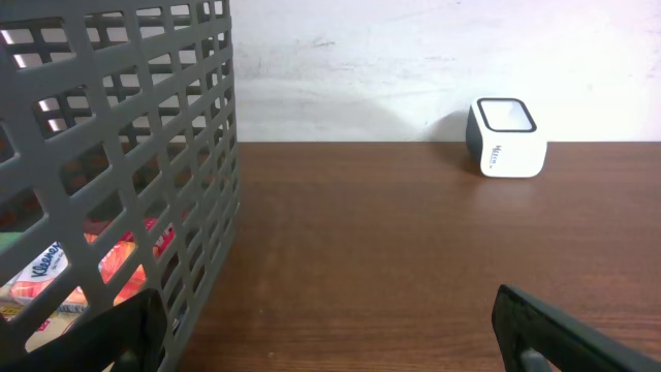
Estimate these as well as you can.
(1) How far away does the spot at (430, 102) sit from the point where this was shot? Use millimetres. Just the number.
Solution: 594
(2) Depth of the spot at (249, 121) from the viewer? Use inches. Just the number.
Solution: 24.7
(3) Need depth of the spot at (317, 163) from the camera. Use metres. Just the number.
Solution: 0.557
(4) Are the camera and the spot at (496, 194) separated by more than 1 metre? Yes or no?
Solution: No.
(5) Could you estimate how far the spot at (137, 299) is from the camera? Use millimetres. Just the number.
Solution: 83
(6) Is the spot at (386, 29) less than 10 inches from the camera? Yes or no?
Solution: No.
